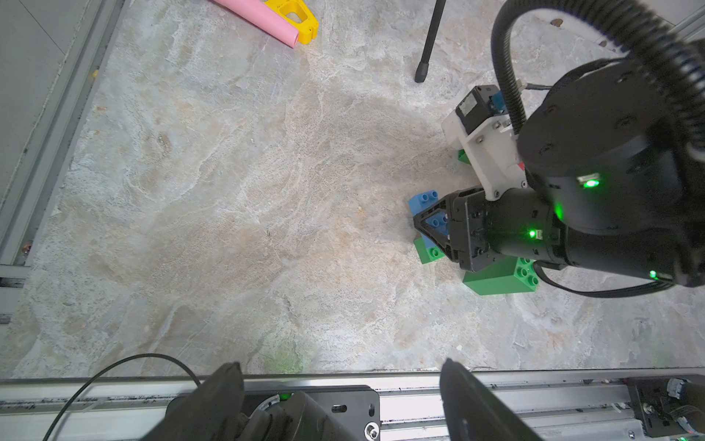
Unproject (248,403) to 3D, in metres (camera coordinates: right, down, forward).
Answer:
(-0.084, 0.144, 0.220)

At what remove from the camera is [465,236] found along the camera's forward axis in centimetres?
23.0

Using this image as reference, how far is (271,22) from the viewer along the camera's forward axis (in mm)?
332

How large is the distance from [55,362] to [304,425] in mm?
227

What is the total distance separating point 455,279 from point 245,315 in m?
0.261

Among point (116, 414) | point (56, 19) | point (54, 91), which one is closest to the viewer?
point (116, 414)

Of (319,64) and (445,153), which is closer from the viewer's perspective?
(319,64)

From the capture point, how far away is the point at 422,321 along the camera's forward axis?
30.1cm

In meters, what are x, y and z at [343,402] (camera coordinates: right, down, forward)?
(0.002, 0.158, 0.243)

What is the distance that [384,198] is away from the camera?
32.8 cm

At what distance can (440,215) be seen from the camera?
0.298m

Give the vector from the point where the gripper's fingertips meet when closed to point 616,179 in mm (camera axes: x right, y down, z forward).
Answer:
(132, -74, 23)

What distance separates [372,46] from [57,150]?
1.355ft

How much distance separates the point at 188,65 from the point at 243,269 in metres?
0.244

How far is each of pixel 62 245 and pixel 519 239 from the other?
0.404m

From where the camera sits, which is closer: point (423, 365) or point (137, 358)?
point (137, 358)

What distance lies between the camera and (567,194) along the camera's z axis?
0.138 m

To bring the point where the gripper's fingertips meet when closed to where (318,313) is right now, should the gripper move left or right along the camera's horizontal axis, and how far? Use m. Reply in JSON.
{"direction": "left", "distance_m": 0.026}

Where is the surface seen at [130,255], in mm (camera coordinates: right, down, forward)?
(-202, 21, 236)

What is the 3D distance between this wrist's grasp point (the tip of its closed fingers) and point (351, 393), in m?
0.183

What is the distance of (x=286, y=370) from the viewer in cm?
24.7

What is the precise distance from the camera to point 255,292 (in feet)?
0.844

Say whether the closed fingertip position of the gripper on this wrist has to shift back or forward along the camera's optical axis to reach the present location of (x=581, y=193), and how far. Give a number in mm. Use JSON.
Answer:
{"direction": "forward", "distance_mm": 37}

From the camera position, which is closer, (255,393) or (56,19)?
(255,393)

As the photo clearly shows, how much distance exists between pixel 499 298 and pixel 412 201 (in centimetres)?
17.5

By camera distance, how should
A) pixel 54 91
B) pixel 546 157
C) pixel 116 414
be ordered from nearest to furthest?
1. pixel 546 157
2. pixel 116 414
3. pixel 54 91

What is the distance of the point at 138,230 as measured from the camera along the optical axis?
242 mm
